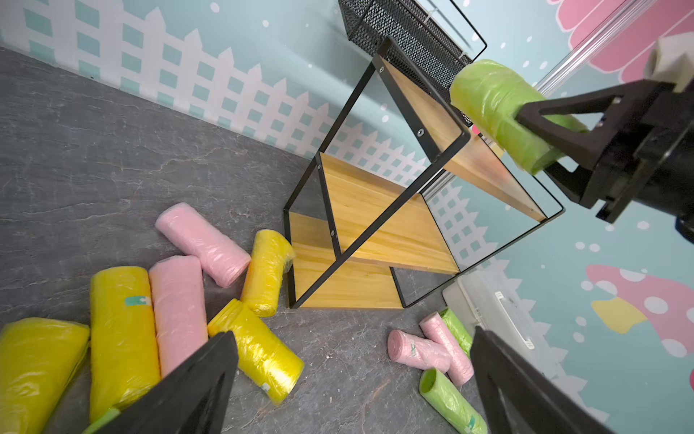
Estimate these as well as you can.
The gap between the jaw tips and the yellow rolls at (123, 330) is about 0.29 m.
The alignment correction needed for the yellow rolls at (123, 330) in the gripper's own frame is 0.24 m to the left and 0.13 m down.
